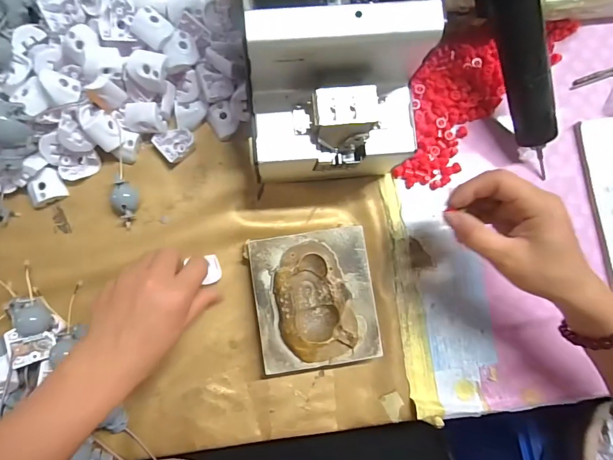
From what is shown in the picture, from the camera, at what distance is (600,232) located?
0.399 metres

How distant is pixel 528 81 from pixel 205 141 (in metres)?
0.293

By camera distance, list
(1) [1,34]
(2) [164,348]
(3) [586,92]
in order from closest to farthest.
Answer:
(2) [164,348] → (1) [1,34] → (3) [586,92]

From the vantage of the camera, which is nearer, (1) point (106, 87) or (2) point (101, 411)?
(2) point (101, 411)

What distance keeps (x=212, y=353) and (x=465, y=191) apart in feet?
0.835

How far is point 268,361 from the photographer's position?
1.091ft

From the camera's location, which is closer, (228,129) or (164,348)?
(164,348)

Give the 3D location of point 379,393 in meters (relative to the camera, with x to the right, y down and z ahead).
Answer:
(0.067, 0.151, 0.363)

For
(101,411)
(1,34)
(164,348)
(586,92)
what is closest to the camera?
(101,411)

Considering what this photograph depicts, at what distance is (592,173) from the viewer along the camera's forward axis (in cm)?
40.9

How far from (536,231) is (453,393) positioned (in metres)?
0.179

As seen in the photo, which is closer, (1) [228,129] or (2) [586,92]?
(1) [228,129]

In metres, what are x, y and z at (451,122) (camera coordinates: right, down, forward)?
(0.142, -0.107, 0.391)

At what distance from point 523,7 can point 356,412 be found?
37.4 cm

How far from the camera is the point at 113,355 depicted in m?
0.261

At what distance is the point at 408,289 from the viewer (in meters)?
0.371

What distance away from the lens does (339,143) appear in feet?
0.979

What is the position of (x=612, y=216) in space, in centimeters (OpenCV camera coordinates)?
(30.3, -1.4, 40.3)

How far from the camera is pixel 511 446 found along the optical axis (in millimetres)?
838

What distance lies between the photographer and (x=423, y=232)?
38.3 centimetres

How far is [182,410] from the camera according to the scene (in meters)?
0.347

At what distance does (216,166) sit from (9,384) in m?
0.246

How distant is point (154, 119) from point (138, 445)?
29.4 centimetres
